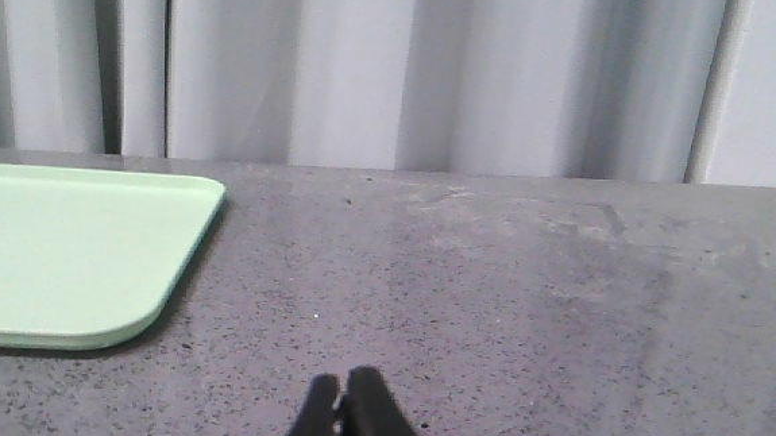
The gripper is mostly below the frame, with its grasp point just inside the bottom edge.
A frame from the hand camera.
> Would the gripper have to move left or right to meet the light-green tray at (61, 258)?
left
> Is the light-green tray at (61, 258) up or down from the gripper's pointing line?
down
